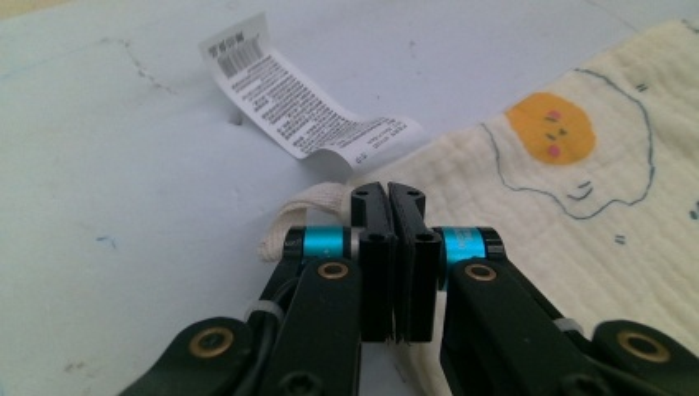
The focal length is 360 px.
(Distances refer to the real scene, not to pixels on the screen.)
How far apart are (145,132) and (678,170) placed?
0.675ft

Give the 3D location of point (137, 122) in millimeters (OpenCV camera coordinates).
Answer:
(-78, -28, 131)

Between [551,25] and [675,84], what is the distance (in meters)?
0.061

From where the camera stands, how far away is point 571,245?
123 millimetres

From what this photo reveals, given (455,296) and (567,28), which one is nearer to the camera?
(455,296)

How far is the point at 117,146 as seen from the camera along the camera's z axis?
0.126 m

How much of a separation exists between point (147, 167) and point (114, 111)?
3.0 centimetres

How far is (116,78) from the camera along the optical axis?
140 mm

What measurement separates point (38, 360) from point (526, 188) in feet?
0.525

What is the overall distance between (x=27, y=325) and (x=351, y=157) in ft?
0.336

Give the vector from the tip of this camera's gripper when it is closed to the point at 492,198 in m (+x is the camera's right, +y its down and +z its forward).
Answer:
(0.042, -0.007, 0.015)

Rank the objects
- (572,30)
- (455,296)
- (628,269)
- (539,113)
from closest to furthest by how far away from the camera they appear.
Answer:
(455,296) → (628,269) → (539,113) → (572,30)

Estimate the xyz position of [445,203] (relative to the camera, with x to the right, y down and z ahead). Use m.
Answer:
(0.033, 0.002, 0.124)

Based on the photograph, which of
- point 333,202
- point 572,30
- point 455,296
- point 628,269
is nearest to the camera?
point 455,296

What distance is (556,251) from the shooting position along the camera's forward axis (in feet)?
0.399

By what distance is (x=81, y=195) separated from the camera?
0.117 m

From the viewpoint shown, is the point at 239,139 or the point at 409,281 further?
the point at 239,139

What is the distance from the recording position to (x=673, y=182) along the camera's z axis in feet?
0.455

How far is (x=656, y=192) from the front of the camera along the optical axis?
0.446 ft

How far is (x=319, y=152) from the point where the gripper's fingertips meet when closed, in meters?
0.036

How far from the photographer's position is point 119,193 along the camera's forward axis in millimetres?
118

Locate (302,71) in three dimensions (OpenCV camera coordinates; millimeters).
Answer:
(-20, -53, 149)

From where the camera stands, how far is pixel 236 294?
0.351 ft

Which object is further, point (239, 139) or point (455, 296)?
point (239, 139)

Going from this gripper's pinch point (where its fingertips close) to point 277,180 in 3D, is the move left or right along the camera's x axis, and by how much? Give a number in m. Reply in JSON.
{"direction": "left", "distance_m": 0.035}

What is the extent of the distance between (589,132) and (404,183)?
0.302ft

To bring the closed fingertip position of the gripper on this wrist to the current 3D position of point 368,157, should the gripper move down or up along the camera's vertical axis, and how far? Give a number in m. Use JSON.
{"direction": "up", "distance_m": 0.020}
